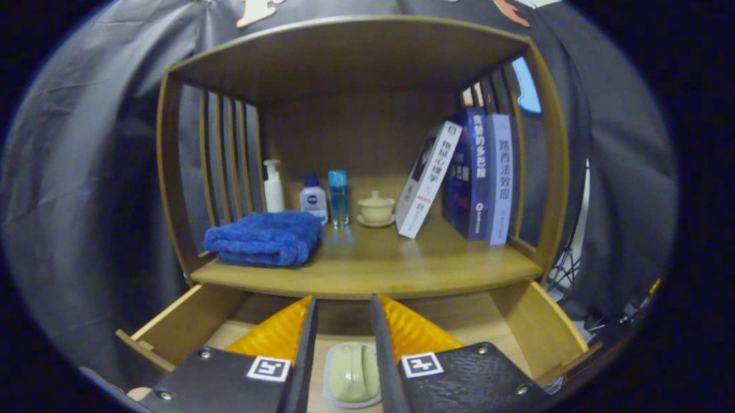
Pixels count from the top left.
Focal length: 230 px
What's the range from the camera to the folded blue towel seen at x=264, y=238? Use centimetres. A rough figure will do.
31

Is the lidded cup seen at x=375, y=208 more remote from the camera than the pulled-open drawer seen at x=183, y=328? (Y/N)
Y.

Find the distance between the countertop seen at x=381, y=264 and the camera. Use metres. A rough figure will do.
0.33

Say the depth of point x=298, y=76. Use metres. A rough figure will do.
0.38

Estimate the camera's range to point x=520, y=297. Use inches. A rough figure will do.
11

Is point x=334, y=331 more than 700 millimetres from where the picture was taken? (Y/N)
N.

